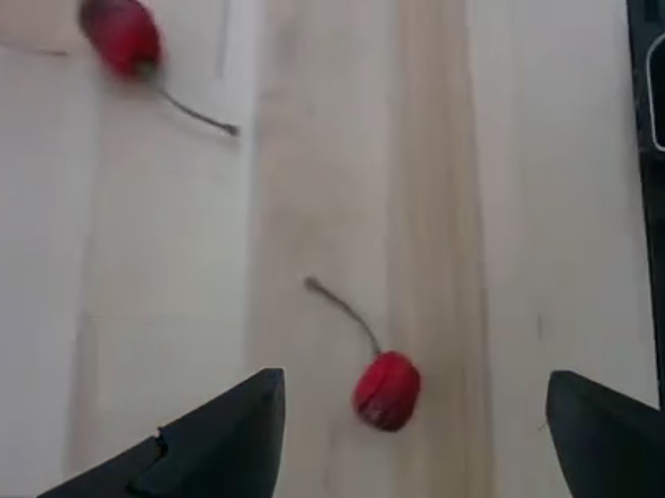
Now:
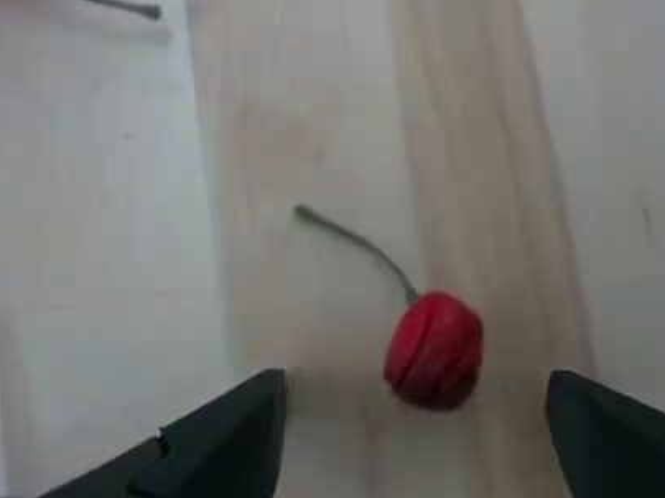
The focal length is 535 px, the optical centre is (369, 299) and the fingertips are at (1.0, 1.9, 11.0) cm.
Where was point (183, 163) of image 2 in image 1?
[233, 234]
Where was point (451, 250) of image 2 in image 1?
[407, 325]
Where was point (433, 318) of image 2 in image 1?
[390, 370]
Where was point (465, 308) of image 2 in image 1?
[411, 365]
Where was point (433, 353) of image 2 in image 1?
[386, 393]
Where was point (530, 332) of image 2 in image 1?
[452, 388]
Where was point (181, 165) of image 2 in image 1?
[232, 235]
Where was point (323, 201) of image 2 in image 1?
[325, 276]
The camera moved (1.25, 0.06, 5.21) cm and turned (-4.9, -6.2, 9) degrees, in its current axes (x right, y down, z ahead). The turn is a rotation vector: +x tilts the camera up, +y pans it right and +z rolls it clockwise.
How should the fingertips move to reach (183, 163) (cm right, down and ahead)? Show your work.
In image 1: (233, 234)
Lens distortion: small
Corrected for the turn = (233, 234) rotated by (4.9, 6.2, -9) degrees = (280, 207)
Disparity in x = 280 - 183 = 97 px
Pixels from centre = 280 - 369 = -89 px
Depth = (focal length · move right - pixels from centre · move ahead) / disparity = (535 · 1.25 - (-89) · 5.21) / 97 = (668.75 - (-463.69)) / 97 = 1132.44 / 97 = 11.7 cm
Right of the camera = (x - centre x) · depth / focal length = (183 - 369) · 11.7 / 535 = -4.1 cm
Down from the camera = (y - centre y) · depth / focal length = (163 - 299) · 11.7 / 535 = -3.0 cm
From the fingertips = (right, down, depth) - fingertips = (-4.1, -3.0, 11.7) - (1.0, 1.9, 11.0) = (-5.1, -4.9, 0.7) cm
Is that point where the fingertips would close? no
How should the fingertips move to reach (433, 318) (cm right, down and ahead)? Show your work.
In image 1: (390, 370)
Lens distortion: small
Corrected for the turn = (390, 370) rotated by (4.9, 6.2, -9) degrees = (455, 316)
Disparity in x = 455 - 433 = 22 px
Pixels from centre = 455 - 369 = 86 px
Depth = (focal length · move right - pixels from centre · move ahead) / disparity = (535 · 1.25 - 86 · 5.21) / 22 = (668.75 - 448.06) / 22 = 220.69 / 22 = 10.0 cm
Right of the camera = (x - centre x) · depth / focal length = (433 - 369) · 10.0 / 535 = 1.2 cm
Down from the camera = (y - centre y) · depth / focal length = (318 - 299) · 10.0 / 535 = 0.4 cm
From the fingertips = (right, down, depth) - fingertips = (1.2, 0.4, 10.0) - (1.0, 1.9, 11.0) = (0.2, -1.5, -1.0) cm
Is that point where the fingertips would close? maybe
